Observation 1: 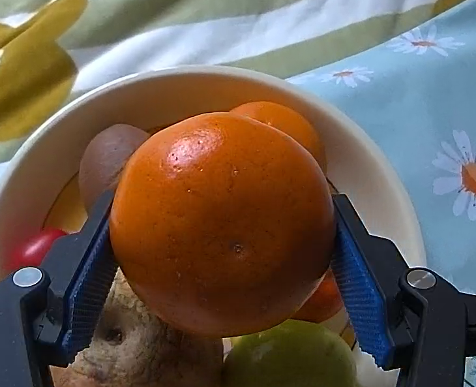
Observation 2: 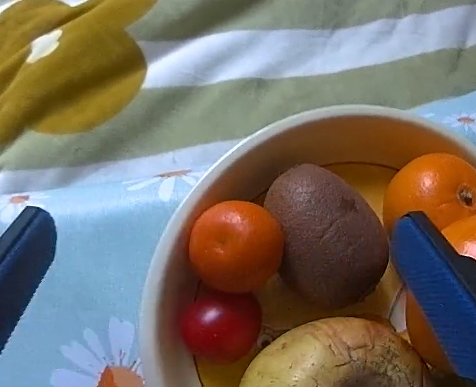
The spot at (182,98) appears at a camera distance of 41.5 cm.
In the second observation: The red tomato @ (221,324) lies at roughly 15.1 cm from the camera.
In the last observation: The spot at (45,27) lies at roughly 42.2 cm from the camera.
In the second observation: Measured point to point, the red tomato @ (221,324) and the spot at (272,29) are 40.5 cm apart.
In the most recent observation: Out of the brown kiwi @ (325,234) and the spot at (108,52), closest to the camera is the brown kiwi @ (325,234).
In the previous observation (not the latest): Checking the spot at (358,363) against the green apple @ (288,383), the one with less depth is the green apple @ (288,383).
